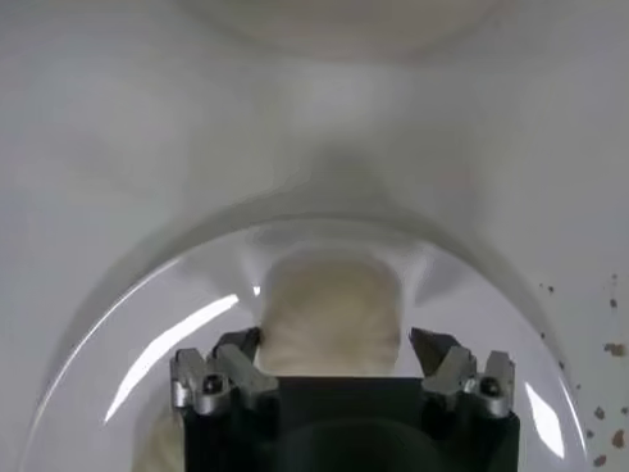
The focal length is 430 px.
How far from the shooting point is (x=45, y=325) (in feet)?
0.786

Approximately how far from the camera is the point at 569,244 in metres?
0.271

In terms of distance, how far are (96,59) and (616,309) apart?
0.361 m

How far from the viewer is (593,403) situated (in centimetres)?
26.4

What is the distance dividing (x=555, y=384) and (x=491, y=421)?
12.6 centimetres

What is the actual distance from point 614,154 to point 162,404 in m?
0.323

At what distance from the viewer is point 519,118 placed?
0.903 feet

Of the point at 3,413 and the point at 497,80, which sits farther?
the point at 497,80

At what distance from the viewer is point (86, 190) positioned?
24.8cm

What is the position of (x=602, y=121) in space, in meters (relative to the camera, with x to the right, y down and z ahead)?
(0.192, -0.076, 0.280)

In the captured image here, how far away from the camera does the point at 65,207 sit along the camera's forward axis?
24.6cm

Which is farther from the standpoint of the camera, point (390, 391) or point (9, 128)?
point (9, 128)

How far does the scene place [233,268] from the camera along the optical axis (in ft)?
0.763

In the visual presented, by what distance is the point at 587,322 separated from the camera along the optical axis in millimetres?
268

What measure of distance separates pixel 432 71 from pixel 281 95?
0.099 meters

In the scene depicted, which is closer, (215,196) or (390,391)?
(390,391)

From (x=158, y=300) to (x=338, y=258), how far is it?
0.335 ft

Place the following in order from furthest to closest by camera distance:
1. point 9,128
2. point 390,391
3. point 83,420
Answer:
point 9,128
point 83,420
point 390,391

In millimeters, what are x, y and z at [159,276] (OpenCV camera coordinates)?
(-82, 21, 224)

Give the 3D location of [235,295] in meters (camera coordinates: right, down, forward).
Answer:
(-0.044, 0.033, 0.236)

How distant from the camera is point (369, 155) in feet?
0.868

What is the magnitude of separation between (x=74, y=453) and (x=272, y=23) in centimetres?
26.8

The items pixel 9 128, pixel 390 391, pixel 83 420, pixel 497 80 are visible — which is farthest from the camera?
pixel 497 80
